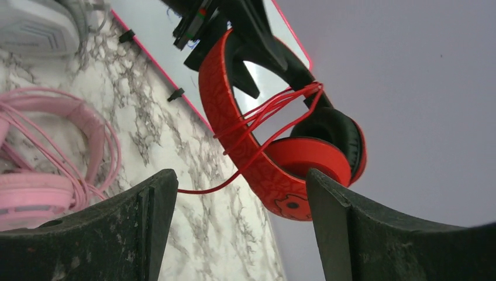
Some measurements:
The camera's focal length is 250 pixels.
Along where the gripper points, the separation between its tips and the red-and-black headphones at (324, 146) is four centimetres.
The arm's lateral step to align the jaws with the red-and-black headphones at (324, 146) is six centimetres to the right.
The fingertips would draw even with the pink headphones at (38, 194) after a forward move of six centimetres.
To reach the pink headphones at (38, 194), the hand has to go left.
